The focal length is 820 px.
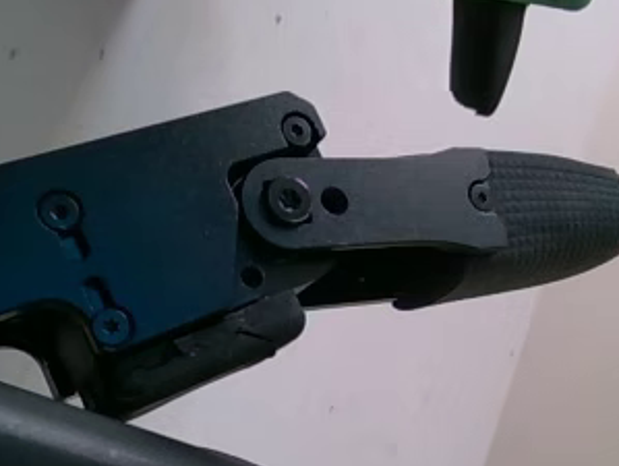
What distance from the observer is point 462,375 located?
56.9cm

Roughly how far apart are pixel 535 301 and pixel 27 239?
0.65 m

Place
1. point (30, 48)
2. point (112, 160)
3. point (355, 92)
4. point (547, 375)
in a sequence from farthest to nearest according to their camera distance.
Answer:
point (547, 375), point (355, 92), point (30, 48), point (112, 160)

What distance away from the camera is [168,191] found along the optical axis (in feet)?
0.28

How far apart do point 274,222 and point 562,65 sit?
602mm

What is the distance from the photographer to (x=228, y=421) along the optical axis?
337mm

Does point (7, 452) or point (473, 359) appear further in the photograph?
point (473, 359)

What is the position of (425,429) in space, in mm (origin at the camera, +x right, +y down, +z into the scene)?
(76, 129, 522)

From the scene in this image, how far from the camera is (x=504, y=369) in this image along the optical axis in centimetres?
65.6

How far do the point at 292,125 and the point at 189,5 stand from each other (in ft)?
0.65

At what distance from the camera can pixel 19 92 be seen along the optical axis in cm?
22.6

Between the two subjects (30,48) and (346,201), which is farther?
(30,48)

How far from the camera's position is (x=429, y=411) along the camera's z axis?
0.52 meters

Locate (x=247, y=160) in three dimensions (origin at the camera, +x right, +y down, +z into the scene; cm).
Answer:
(-0.7, -0.8, 8.9)

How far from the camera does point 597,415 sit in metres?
0.63

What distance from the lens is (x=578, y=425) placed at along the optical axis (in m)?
0.63

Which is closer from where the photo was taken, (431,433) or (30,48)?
(30,48)

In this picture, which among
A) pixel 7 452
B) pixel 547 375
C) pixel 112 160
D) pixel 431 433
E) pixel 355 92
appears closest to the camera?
pixel 7 452

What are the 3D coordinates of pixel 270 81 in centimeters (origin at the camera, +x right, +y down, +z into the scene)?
(-1.5, -5.7, 32.4)

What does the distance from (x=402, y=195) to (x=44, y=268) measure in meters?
0.04

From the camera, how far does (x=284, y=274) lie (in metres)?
0.09

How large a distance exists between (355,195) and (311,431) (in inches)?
12.61

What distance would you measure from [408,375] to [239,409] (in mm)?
171
